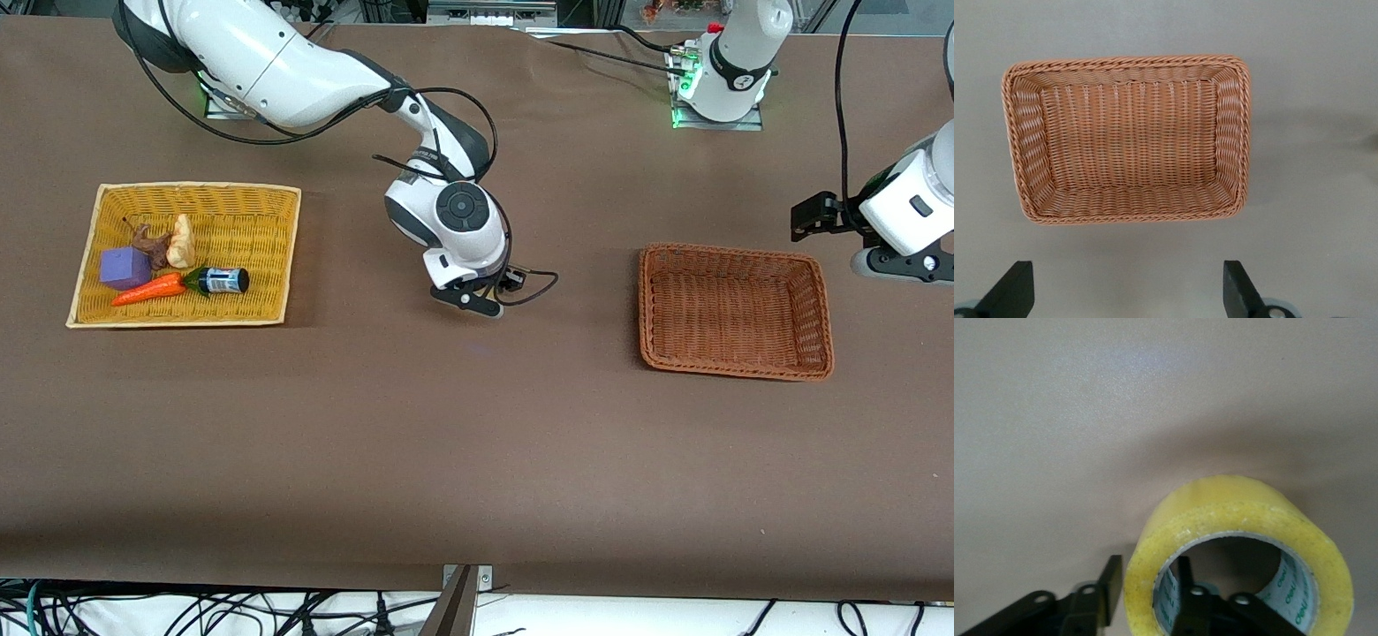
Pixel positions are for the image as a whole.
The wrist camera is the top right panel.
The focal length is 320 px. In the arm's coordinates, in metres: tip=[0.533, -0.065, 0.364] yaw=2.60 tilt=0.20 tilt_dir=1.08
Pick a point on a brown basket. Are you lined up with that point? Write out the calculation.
Brown basket: at (1013, 143)
Going straight down, the gripper lands at: (1140, 121)
Error right in the image ≈ -0.178 m
Error up in the image ≈ -0.014 m
Image right, in the arm's axes = (cos(yaw), sin(yaw)) = (cos(2.60), sin(2.60)) = (-0.857, 0.516)
Image up, in the arm's axes = (-sin(yaw), cos(yaw)) = (-0.516, -0.857)
Move = error right · image right + error up · image up = -0.178 · (-0.857, 0.516) + (-0.014) · (-0.516, -0.857) = (0.160, -0.080) m
Target = tip + move = (0.533, -0.065) + (0.160, -0.080) = (0.693, -0.145) m
Distance to move = √(0.160² + (-0.080)²) = 0.179 m
Lined up (within 0.02 m)? 0.179 ≥ 0.02, so no
